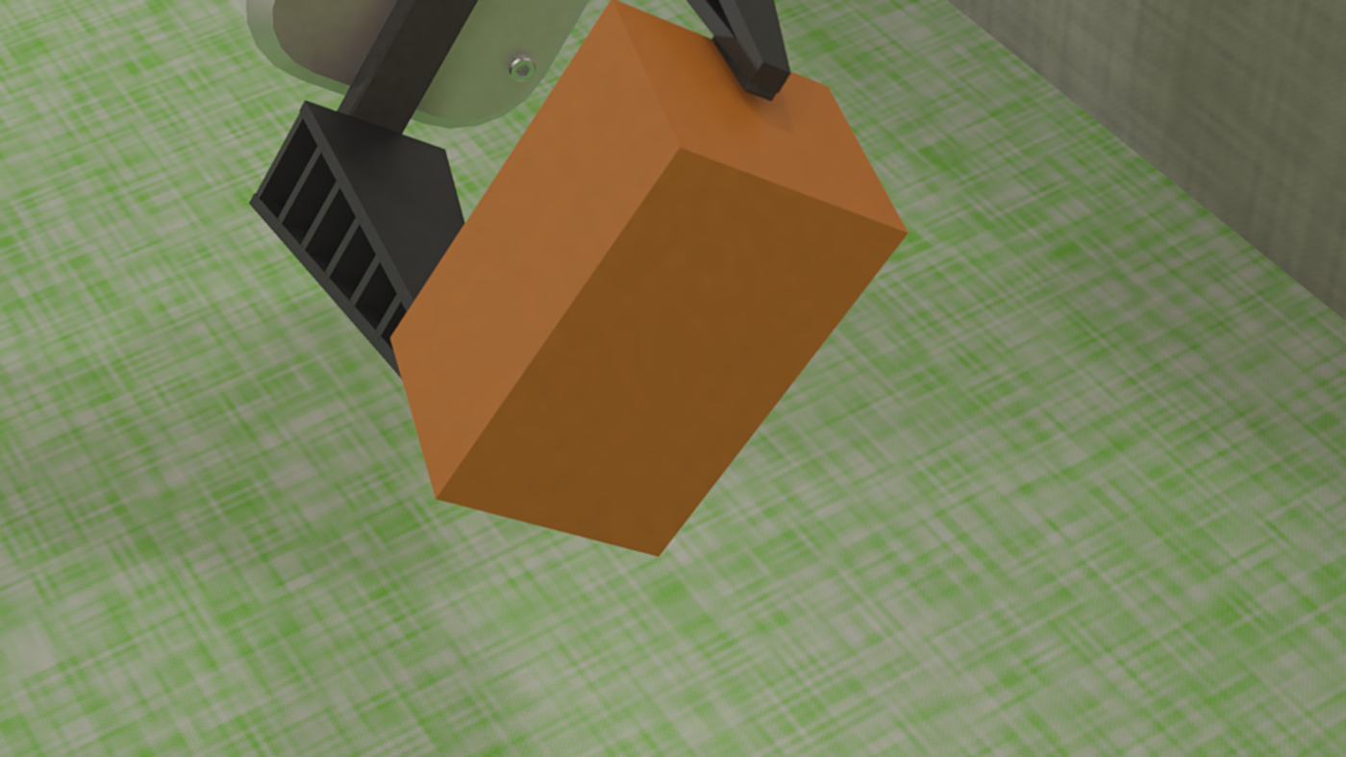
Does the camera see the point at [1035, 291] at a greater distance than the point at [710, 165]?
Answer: Yes.
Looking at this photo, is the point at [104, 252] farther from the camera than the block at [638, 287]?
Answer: Yes.
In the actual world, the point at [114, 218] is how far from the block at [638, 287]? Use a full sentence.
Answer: Between the point at [114, 218] and the block at [638, 287], the distance is 38.3cm.
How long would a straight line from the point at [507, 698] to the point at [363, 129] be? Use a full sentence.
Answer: As the crow flies, the point at [507, 698] to the point at [363, 129] is 16.7cm.
